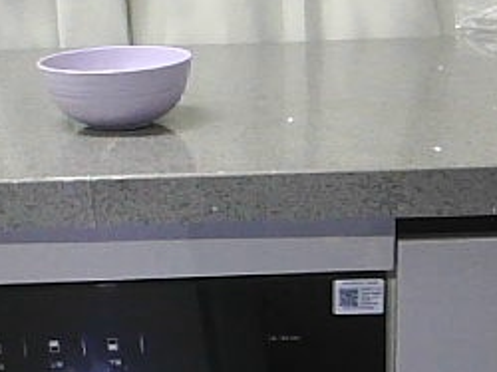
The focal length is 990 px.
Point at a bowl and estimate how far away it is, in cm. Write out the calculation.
Position in the image: (112, 86)
Opposite edges: (48, 88), (183, 88)
Apparent size = 183 - 48 = 135 px
True size ≈ 11.2 cm
Depth = focal length · true size / apparent size = 990 · 11.2 / 135 = 82.1 cm
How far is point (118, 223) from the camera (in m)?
0.738
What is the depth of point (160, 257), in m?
0.766
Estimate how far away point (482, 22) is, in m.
1.317
